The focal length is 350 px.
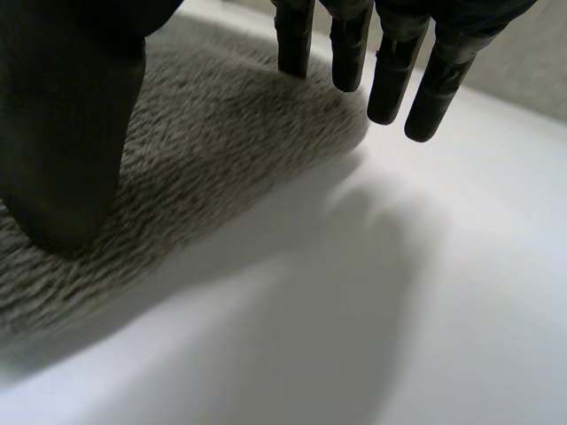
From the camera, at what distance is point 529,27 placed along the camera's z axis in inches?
20.86

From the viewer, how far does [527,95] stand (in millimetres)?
557

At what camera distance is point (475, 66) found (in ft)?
1.934

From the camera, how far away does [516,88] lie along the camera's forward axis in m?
0.563

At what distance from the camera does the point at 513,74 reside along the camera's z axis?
0.561 metres

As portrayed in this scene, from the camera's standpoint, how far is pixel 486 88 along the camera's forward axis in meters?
0.590
